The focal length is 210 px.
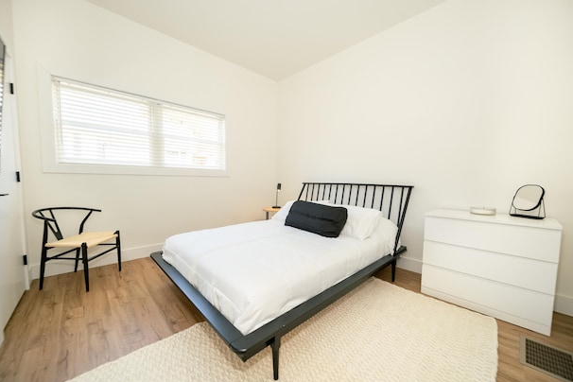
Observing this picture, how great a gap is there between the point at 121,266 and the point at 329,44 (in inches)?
155

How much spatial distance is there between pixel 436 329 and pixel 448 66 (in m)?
2.52

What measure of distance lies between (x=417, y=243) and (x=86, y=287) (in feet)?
11.5

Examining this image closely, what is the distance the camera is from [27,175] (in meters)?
2.11

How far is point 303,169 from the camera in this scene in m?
3.77

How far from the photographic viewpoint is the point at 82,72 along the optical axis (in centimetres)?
234

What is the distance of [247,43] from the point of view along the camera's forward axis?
3.00 m

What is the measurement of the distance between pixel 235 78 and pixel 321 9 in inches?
67.3

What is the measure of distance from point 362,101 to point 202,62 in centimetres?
240

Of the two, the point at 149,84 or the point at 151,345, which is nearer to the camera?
the point at 151,345

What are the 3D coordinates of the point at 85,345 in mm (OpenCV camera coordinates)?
(-1295, 997, 1347)

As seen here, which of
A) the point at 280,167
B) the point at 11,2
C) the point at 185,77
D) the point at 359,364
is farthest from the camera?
the point at 280,167

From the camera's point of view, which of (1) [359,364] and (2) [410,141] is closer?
(1) [359,364]

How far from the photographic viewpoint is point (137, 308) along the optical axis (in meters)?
1.74

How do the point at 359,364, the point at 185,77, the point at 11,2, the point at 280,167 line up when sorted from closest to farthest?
the point at 359,364 → the point at 11,2 → the point at 185,77 → the point at 280,167

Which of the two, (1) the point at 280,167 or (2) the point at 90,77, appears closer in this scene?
(2) the point at 90,77

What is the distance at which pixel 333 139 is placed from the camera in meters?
3.30

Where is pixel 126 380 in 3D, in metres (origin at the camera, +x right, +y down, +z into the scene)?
(-0.85, 1.01, 1.11)

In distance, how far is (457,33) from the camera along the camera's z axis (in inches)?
87.2

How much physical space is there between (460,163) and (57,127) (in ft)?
14.1

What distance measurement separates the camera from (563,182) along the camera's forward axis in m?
1.76

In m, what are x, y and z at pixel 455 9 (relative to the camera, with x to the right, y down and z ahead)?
(1.74, -1.86, 2.22)

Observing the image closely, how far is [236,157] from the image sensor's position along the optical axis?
3649 millimetres
